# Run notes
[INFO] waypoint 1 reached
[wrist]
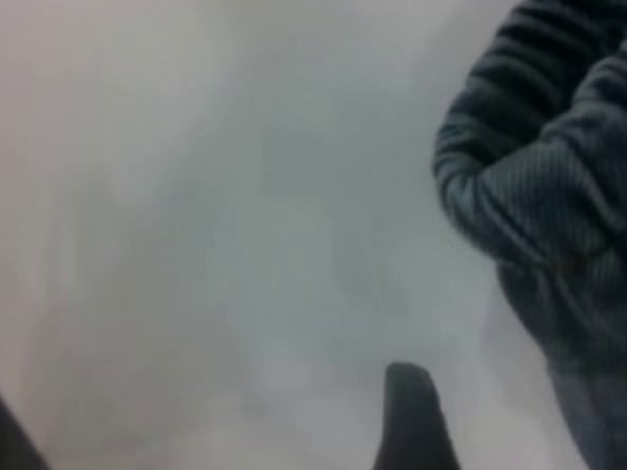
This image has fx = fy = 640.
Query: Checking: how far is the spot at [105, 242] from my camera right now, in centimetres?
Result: 25.3
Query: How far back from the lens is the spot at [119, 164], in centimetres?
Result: 24.1
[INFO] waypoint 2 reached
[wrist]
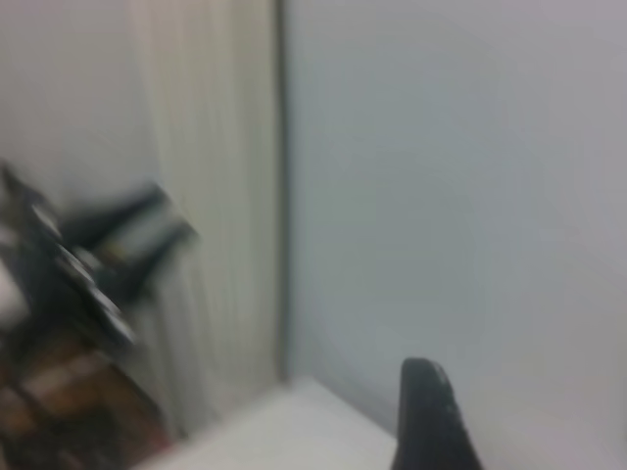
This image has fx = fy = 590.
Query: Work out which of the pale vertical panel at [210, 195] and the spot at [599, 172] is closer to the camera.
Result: spot at [599, 172]
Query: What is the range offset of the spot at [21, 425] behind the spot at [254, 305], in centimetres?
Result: 112.9
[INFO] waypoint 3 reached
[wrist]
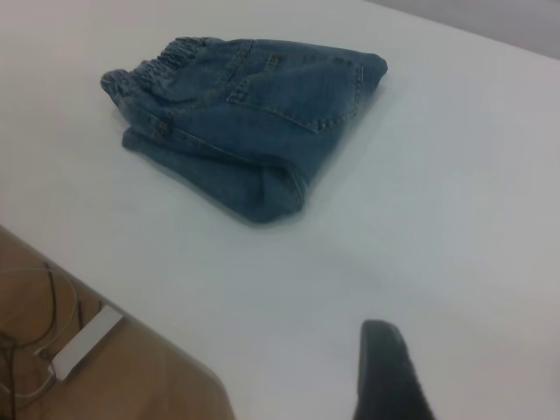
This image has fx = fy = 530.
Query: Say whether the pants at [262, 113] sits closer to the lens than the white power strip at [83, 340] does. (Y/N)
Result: Y
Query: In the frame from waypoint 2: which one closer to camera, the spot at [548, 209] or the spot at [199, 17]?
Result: spot at [548, 209]
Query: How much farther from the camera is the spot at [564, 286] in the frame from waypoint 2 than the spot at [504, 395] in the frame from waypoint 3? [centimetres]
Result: 27.3
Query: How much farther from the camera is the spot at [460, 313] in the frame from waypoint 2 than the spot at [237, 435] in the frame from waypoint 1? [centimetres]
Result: 62.7
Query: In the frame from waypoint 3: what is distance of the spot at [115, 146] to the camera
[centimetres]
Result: 61.0
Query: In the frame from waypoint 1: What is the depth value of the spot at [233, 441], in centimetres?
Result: 22.6
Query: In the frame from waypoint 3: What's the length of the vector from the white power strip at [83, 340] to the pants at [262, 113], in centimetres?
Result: 108.7
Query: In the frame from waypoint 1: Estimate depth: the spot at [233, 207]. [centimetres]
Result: 20.9
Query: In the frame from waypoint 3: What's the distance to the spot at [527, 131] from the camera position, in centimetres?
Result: 58.7
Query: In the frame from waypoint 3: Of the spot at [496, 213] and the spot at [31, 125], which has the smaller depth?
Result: spot at [496, 213]
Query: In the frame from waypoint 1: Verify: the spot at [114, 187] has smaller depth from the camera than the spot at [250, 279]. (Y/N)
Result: N
